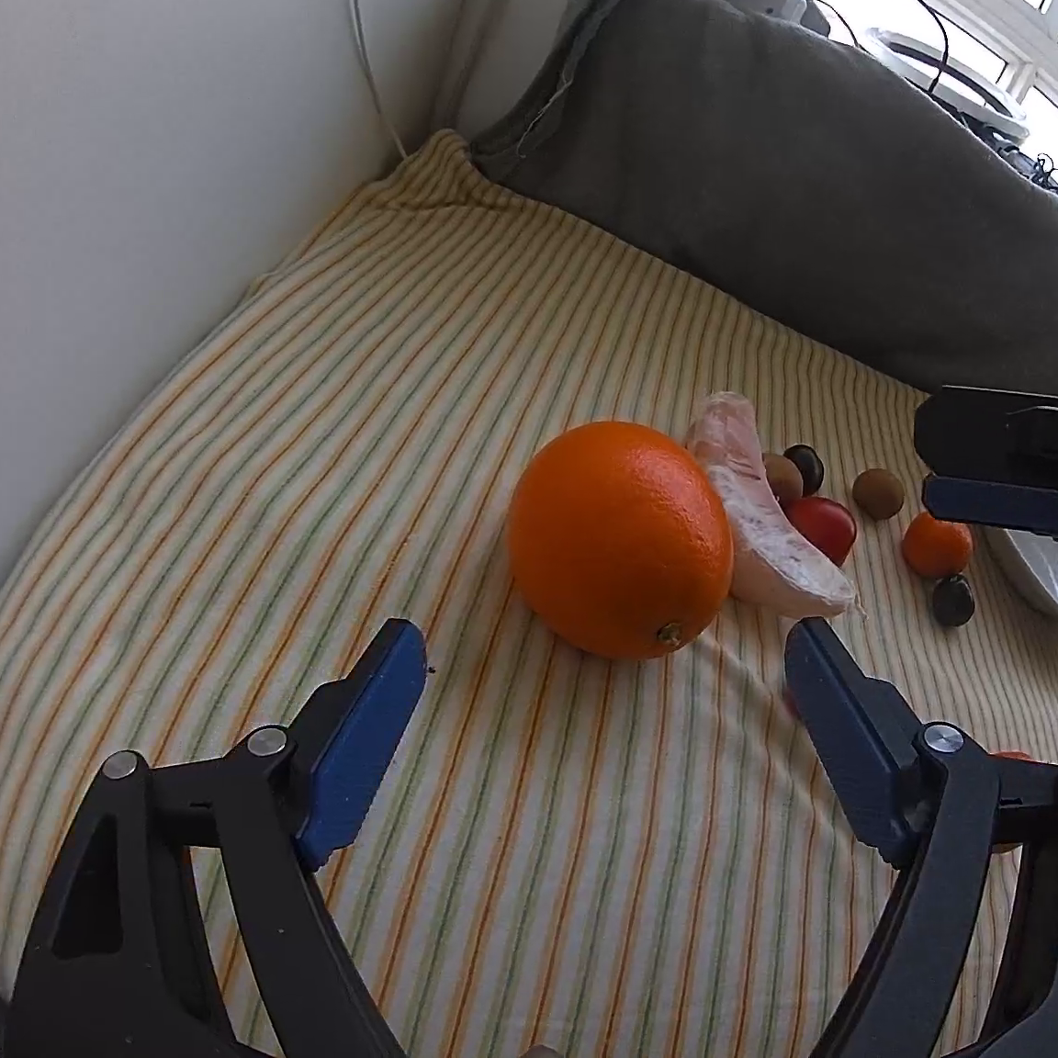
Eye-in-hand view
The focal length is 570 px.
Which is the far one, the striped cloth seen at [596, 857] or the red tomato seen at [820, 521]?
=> the red tomato
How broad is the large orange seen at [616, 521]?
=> ~2.3 inches
